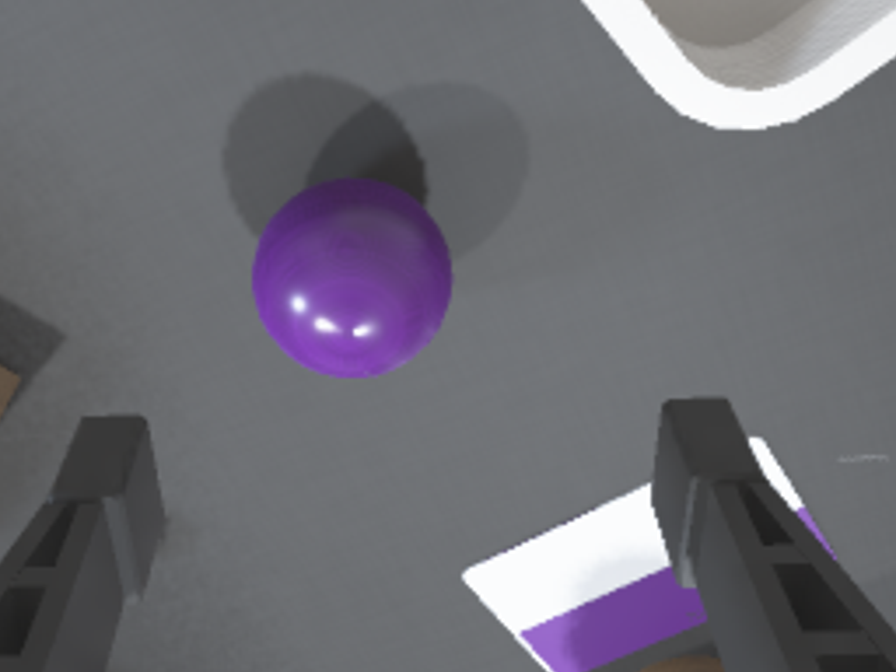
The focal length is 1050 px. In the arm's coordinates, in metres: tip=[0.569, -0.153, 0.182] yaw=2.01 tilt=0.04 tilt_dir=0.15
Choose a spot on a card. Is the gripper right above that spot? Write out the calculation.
Card: pixel (600, 582)
Going straight down, the gripper lands at: (401, 131)
Gap right in the image ~ 0.050 m
Gap up in the image ~ -0.132 m
Image right, in the arm's axes = (cos(yaw), sin(yaw)) = (cos(2.01), sin(2.01)) = (-0.425, 0.905)
Image up, in the arm's axes = (-sin(yaw), cos(yaw)) = (-0.905, -0.425)
Move = gap right * image right + gap up * image up = 0.050 * (-0.425, 0.905) + (-0.132) * (-0.905, -0.425) = (0.098, 0.101) m
New position = tip + move = (0.569, -0.153) + (0.098, 0.101) = (0.667, -0.052) m
Distance to move = sqrt(0.098**2 + 0.101**2) = 0.141 m
Lined up (within 0.02 m)? 0.141 >= 0.02, so no
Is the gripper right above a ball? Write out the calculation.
Ball: pixel (351, 278)
Going straight down, the gripper lands at: (401, 131)
Gap right in the image ~ -0.010 m
Gap up in the image ~ -0.013 m
Image right, in the arm's axes = (cos(yaw), sin(yaw)) = (cos(2.01), sin(2.01)) = (-0.425, 0.905)
Image up, in the arm's axes = (-sin(yaw), cos(yaw)) = (-0.905, -0.425)
Move = gap right * image right + gap up * image up = -0.010 * (-0.425, 0.905) + (-0.013) * (-0.905, -0.425) = (0.016, -0.004) m
New position = tip + move = (0.569, -0.153) + (0.016, -0.004) = (0.585, -0.157) m
Distance to move = sqrt(0.016**2 + (-0.004)**2) = 0.016 m
Lined up (within 0.02 m)? 0.016 < 0.02, so yes
